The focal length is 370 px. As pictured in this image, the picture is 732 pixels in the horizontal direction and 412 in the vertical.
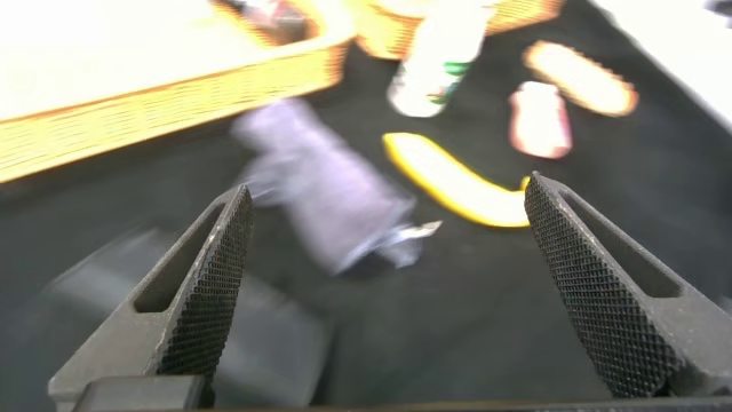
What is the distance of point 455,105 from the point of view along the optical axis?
481 millimetres

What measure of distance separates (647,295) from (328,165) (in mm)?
268

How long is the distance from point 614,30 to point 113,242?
88.5cm

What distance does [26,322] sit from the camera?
24.8cm

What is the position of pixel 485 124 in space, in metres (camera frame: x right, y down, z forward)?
(0.163, -0.104, 0.476)

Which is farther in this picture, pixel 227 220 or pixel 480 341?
pixel 480 341

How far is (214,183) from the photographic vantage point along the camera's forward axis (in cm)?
33.4

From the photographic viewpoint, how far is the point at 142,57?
1.211ft

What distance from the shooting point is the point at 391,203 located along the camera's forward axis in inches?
12.50

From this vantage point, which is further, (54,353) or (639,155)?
(639,155)

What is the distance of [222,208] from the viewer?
0.10m

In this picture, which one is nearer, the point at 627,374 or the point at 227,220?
the point at 627,374

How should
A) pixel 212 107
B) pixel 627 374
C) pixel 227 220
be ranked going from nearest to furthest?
pixel 627 374
pixel 227 220
pixel 212 107

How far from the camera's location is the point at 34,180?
29.4 cm

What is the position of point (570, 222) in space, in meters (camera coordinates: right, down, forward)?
(0.055, 0.005, 0.096)

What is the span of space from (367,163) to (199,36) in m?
0.23

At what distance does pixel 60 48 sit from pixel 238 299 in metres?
0.30

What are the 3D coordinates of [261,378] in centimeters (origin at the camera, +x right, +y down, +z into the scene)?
(-6.2, 11.1, 23.5)

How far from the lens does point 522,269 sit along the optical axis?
1.240 feet

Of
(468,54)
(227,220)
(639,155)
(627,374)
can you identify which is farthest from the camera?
(639,155)

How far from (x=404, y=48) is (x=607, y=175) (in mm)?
317

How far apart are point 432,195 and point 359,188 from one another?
0.353ft

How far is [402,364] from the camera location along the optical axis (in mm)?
298
